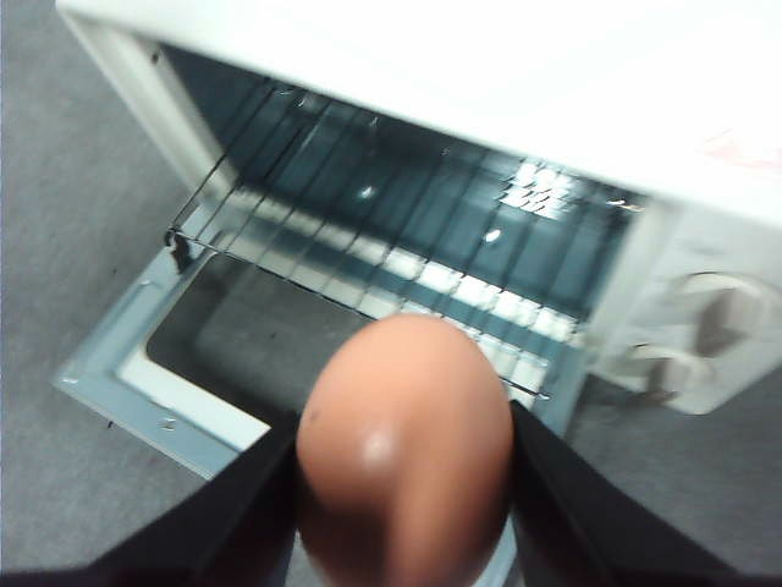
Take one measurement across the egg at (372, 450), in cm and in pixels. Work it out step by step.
Actual size ≈ 3.8 cm
Edge pixels: (297, 450), (512, 450)
Size in the image = 512 − 297 = 215 px
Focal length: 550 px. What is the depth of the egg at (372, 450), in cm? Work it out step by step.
Depth = focal length × actual size / size in the image = 550 × 3.8 / 215 = 9.7 cm
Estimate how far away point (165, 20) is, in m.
0.246
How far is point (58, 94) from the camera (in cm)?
53.3
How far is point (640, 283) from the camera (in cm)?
23.3
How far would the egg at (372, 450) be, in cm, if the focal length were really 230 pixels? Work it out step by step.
Depth = focal length × actual size / size in the image = 230 × 3.8 / 215 = 4.1 cm
